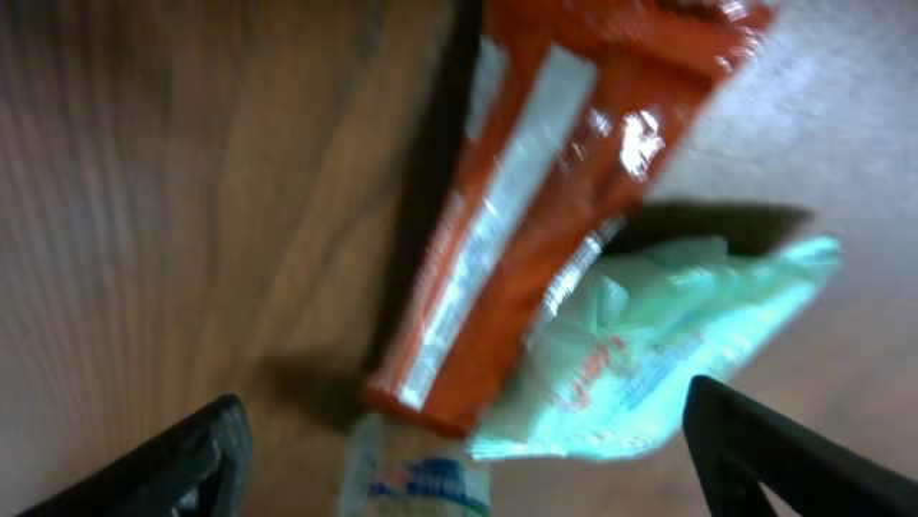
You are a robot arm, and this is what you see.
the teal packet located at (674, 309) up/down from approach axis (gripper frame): Up 5 millimeters
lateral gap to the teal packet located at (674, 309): Right 60 millimeters
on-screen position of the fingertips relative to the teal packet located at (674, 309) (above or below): Below
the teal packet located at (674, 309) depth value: 127 millimeters
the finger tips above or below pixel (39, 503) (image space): Above
